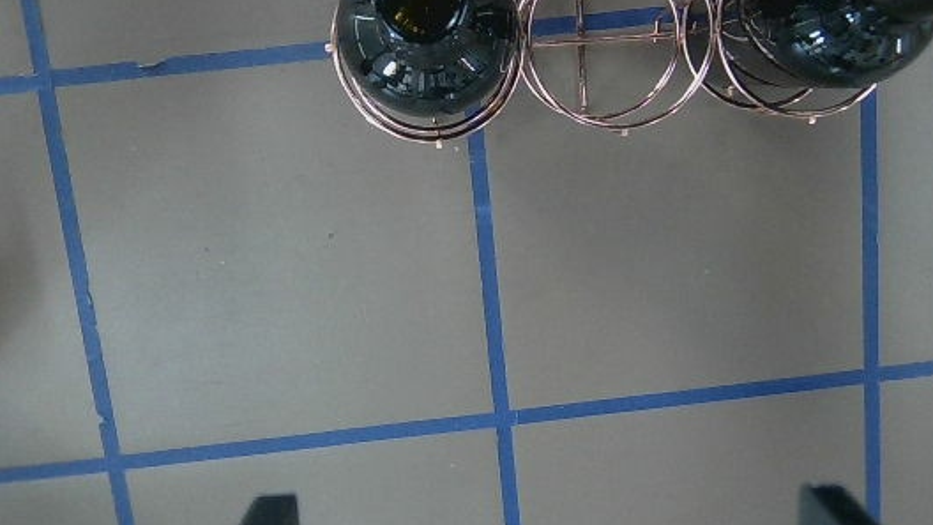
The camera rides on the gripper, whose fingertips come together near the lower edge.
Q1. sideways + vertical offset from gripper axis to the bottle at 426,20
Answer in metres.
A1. Left 0.028 metres / up 0.103 metres

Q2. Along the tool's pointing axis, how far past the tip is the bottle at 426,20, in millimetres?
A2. 76 millimetres

